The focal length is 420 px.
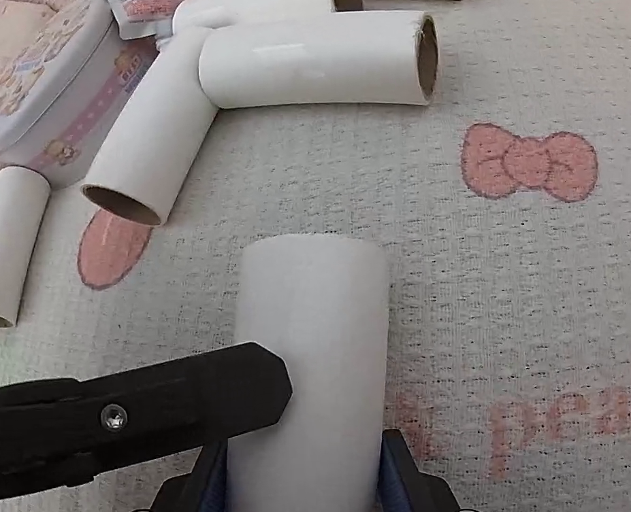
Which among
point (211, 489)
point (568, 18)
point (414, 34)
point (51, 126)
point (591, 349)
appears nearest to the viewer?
point (211, 489)

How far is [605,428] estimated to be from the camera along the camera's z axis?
94mm

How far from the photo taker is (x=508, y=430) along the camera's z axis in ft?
0.344

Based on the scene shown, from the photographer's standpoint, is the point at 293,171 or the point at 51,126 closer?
the point at 293,171

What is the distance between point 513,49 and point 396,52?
6.6 cm

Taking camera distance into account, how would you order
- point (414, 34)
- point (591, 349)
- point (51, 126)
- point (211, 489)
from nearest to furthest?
point (211, 489) < point (591, 349) < point (414, 34) < point (51, 126)

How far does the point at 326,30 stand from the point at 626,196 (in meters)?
0.128

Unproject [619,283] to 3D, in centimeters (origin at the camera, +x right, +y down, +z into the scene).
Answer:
(9.7, 0.4, 10.9)

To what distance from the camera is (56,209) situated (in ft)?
0.772

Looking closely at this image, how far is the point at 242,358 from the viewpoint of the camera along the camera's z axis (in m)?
0.086

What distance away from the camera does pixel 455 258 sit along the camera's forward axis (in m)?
0.133

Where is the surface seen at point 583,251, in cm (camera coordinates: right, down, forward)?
(8.8, -0.5, 11.7)

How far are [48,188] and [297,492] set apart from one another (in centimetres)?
25.1

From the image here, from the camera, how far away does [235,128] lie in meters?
0.196

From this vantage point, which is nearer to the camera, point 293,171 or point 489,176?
point 489,176

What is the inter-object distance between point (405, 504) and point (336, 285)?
53 millimetres

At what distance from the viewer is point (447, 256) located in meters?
0.134

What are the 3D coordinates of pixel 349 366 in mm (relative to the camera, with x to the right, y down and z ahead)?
(8, 26, 97)

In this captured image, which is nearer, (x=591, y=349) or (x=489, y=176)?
(x=591, y=349)

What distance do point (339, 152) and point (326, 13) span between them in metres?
0.064

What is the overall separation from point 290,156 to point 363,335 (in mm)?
100

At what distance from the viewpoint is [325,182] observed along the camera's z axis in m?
0.164

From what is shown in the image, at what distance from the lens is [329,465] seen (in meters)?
0.090
